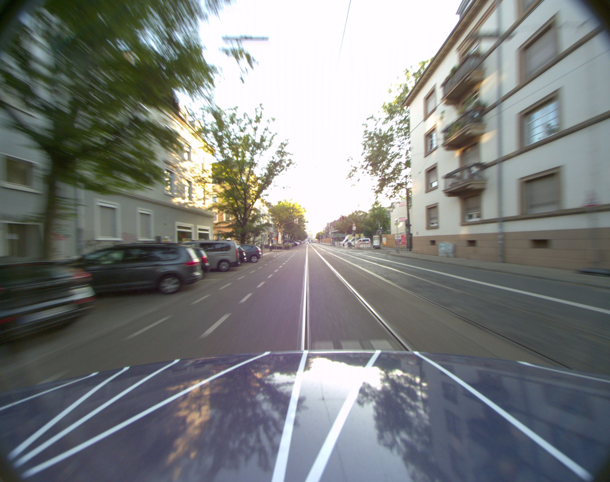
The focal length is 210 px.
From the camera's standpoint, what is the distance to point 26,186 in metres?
8.48

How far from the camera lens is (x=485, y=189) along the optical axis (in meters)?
12.5

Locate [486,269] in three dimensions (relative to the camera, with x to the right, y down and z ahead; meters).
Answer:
(8.74, 1.27, 10.36)

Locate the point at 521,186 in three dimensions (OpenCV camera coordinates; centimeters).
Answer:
(1046, -276, 1040)

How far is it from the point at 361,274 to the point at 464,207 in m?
9.61

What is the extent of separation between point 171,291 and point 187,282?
538mm

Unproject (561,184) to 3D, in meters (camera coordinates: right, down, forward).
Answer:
(10.46, -2.39, 8.76)

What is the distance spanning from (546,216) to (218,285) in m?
14.5

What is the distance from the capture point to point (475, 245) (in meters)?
13.8

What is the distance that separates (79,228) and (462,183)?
20.7 metres

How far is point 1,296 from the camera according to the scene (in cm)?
302

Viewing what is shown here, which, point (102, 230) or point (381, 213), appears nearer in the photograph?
point (102, 230)

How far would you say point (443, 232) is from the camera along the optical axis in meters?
16.6

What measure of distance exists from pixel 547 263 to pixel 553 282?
2700mm

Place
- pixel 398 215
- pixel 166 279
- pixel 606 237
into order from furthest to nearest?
pixel 398 215 > pixel 606 237 > pixel 166 279

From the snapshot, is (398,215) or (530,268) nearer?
(530,268)

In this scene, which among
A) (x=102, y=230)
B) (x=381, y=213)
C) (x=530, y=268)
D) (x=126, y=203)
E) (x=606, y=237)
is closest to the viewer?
(x=606, y=237)

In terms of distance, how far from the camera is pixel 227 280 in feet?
34.2

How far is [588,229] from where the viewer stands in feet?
26.2

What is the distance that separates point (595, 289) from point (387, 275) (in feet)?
19.6

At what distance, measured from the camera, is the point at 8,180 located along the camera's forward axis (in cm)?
907

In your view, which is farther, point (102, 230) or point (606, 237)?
point (102, 230)

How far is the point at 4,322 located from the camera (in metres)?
2.96
